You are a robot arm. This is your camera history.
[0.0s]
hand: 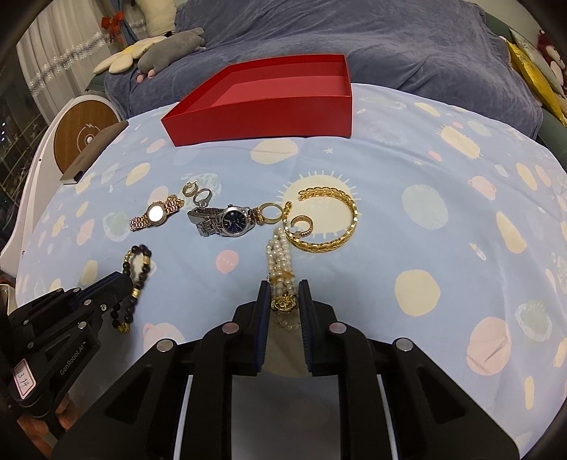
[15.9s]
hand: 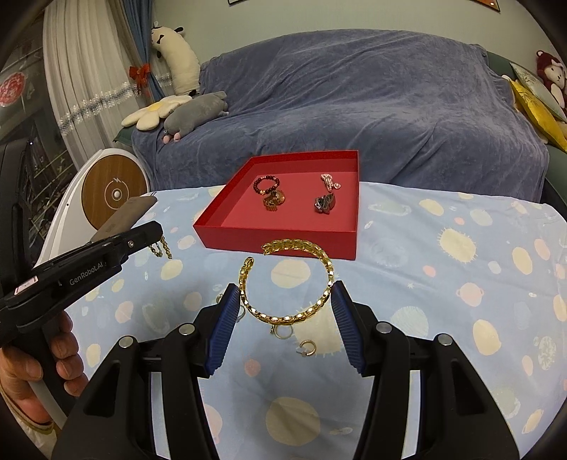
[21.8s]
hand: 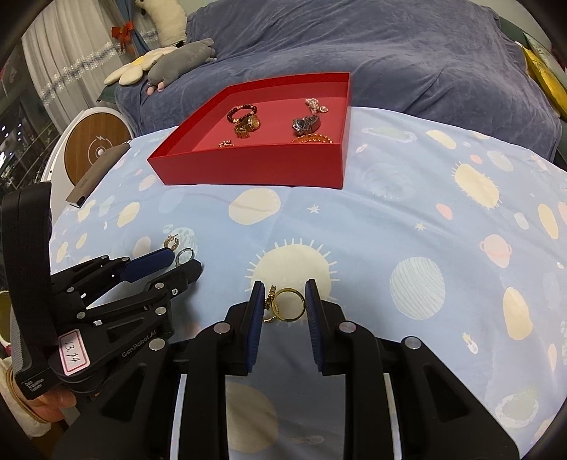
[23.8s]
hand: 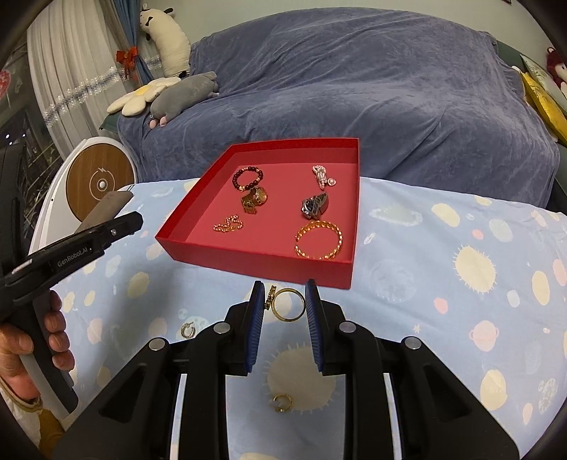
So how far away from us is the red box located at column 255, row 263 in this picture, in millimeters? 214 millimeters
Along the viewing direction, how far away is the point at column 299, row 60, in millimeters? 832 millimeters
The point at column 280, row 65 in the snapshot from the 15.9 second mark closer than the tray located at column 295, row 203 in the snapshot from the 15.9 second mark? no
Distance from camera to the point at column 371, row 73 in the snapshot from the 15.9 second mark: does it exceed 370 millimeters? yes
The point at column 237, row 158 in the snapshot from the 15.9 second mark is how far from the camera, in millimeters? 907 millimeters
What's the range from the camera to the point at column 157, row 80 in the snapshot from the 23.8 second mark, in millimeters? 1017 millimeters
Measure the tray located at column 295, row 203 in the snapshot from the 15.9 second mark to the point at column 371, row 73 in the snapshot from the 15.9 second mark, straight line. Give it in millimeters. 981 millimeters
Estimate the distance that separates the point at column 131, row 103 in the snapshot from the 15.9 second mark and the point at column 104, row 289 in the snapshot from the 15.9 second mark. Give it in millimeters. 1588 millimeters
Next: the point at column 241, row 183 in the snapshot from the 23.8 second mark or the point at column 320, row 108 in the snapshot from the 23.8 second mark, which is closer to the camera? the point at column 241, row 183 in the snapshot from the 23.8 second mark
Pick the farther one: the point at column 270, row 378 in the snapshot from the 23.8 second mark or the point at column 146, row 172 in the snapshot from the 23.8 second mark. the point at column 146, row 172 in the snapshot from the 23.8 second mark
